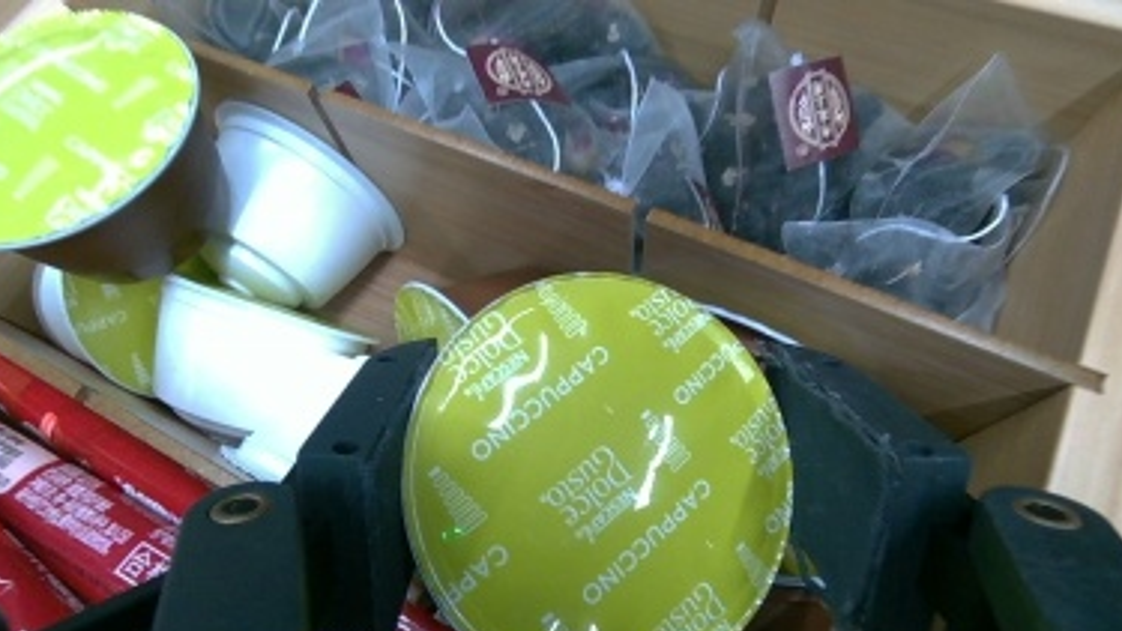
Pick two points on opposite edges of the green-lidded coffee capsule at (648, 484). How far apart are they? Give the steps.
Actual size ≈ 4.5 cm
Edge pixels: (402, 484), (791, 484)
Size in pixels = 791 - 402 = 389 px
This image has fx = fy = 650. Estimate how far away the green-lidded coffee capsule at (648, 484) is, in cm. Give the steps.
Depth = focal length · actual size / size in pixels = 650 · 4.5 / 389 = 7.5 cm
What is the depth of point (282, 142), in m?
0.141
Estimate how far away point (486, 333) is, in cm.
7.2
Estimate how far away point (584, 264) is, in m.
0.134
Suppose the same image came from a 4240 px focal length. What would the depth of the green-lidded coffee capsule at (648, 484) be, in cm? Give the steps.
Depth = focal length · actual size / size in pixels = 4240 · 4.5 / 389 = 49.0 cm
